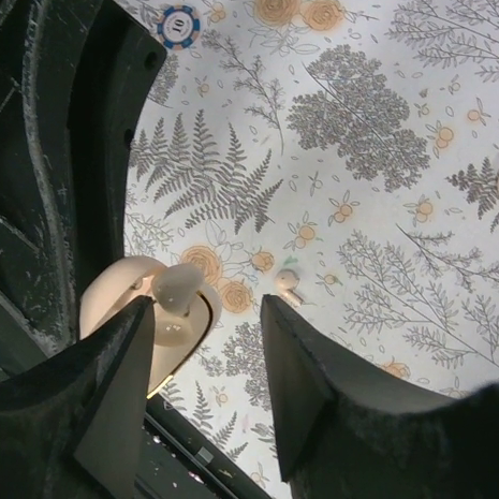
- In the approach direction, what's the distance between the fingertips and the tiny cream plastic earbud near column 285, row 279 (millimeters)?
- 148 mm
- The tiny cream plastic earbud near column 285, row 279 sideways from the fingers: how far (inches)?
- 2.6 in right
